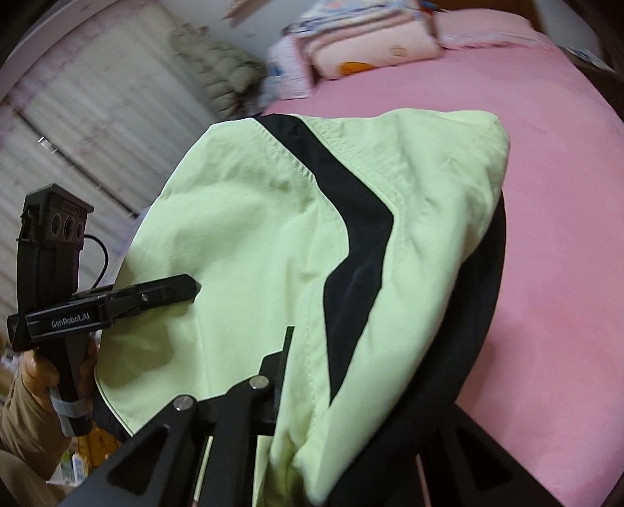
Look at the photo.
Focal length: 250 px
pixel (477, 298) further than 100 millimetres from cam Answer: no
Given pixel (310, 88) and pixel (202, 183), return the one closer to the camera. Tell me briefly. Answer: Pixel (202, 183) is nearer the lens.
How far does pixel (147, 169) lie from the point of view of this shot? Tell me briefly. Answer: Approximately 1526 millimetres.
